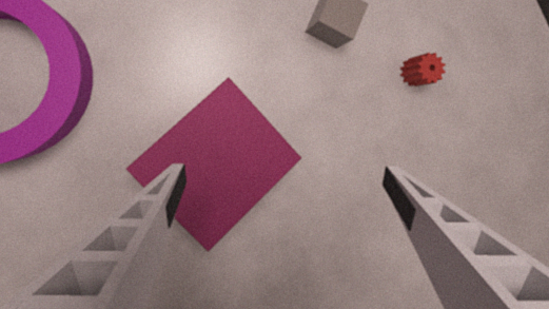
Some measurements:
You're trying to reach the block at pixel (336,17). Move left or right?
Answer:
Measured against the claw, the block at pixel (336,17) lies right.
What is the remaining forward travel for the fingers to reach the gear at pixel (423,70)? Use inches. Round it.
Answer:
The remaining forward travel before the fingers are even with the gear at pixel (423,70) is 5 in.
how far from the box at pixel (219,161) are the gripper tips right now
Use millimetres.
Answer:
The box at pixel (219,161) sits 79 mm from the gripper's fingertips.
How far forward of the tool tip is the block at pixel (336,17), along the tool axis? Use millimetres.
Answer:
Counting only the direction the gripper points, the block at pixel (336,17) is ahead of the jaw tips by 123 mm.
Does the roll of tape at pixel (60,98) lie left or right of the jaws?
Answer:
To reach the roll of tape at pixel (60,98), the hand has to go left.
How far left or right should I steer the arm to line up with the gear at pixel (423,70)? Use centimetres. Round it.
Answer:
Centering the tool tip on the gear at pixel (423,70) calls for a sideways translation of 11 cm to the right.
